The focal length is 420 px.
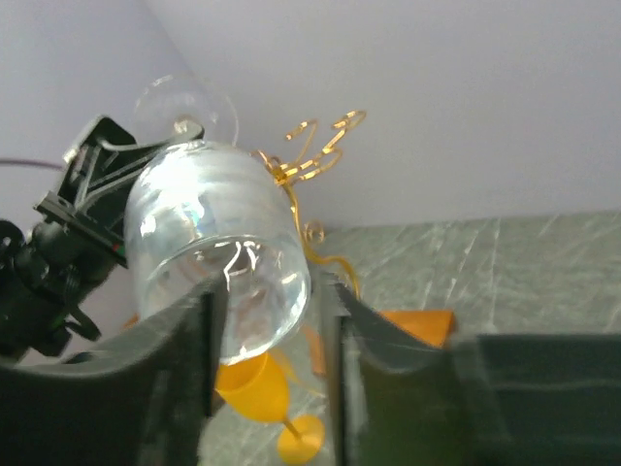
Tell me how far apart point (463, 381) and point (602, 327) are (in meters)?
0.60

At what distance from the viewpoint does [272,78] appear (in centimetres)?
85.7

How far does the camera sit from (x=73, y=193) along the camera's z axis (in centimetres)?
26.0

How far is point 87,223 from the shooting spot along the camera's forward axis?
0.23 meters

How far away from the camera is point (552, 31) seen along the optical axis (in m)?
0.56

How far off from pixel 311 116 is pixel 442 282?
419 millimetres

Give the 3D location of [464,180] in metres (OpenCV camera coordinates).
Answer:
(0.276, -0.096, 0.773)

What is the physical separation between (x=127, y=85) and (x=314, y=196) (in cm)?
47.6

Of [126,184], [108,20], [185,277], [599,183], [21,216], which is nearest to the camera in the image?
[185,277]

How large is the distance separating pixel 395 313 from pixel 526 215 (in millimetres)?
295

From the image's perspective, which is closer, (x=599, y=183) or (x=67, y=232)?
(x=67, y=232)

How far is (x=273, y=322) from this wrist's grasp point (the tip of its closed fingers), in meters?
0.03

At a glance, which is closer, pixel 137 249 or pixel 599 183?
pixel 137 249

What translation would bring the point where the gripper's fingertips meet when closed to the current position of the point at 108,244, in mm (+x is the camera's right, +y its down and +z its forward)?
(-105, -11, 91)

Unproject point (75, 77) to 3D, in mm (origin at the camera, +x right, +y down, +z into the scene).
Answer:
(-451, -298, 778)

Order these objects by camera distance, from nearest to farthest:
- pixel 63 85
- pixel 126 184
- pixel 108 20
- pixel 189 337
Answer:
pixel 189 337, pixel 126 184, pixel 63 85, pixel 108 20

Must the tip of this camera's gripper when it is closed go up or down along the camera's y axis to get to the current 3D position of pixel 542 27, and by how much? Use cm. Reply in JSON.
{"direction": "up", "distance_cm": 28.7}

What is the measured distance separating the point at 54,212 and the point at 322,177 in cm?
76.7

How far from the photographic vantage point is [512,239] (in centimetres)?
71.3

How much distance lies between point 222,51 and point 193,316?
896mm

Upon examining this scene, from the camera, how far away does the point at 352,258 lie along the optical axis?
0.89 meters

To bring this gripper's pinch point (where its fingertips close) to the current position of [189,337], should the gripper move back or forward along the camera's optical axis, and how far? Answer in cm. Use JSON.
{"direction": "back", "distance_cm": 5.7}

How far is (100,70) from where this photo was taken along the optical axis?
0.81m

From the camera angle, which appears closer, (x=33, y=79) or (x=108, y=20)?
(x=33, y=79)

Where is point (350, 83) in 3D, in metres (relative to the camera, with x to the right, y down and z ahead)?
(0.072, -0.271, 0.769)

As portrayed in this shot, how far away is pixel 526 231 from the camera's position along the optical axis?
0.71 m

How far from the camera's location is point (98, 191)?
9.00 inches
